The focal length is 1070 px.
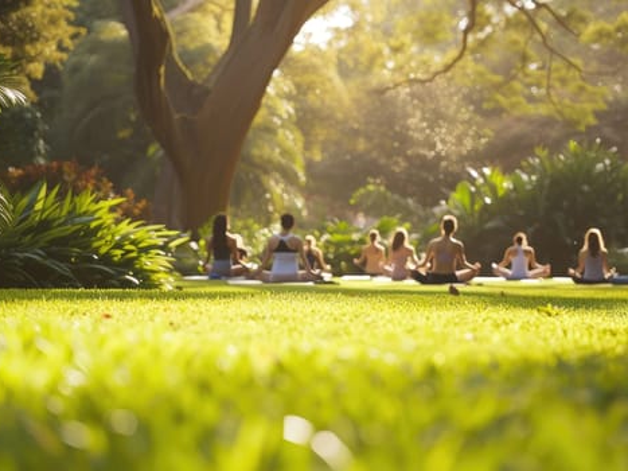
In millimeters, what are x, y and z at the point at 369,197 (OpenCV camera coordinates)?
(1975, -1375, 38573)

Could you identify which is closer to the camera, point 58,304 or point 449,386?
point 449,386

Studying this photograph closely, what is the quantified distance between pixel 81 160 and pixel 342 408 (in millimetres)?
34527

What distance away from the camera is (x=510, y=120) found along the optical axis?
5445cm

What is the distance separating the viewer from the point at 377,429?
8.95 feet

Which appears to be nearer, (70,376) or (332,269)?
(70,376)

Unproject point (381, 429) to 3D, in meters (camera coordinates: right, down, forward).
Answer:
(0.17, 0.50, 2.74)

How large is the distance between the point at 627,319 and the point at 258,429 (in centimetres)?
634

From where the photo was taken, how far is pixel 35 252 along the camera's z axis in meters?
12.8

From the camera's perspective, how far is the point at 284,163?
36.3m

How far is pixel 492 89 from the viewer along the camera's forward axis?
107 feet

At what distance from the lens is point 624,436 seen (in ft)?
9.04

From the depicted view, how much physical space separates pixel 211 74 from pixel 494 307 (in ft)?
57.1

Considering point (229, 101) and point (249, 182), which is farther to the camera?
point (249, 182)

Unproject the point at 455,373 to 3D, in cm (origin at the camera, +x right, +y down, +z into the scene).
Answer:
(52, 51, 395)

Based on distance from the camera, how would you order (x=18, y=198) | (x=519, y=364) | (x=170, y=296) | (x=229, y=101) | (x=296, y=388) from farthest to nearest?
(x=229, y=101) → (x=18, y=198) → (x=170, y=296) → (x=519, y=364) → (x=296, y=388)

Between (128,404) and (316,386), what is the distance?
0.67 meters

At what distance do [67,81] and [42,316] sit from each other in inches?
1132

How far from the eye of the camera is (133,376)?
3476mm

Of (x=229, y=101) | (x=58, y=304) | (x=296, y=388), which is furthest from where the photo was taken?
(x=229, y=101)

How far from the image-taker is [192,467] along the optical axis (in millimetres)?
2059

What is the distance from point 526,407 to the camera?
3.17 m

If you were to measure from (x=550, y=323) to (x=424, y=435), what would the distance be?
474 cm
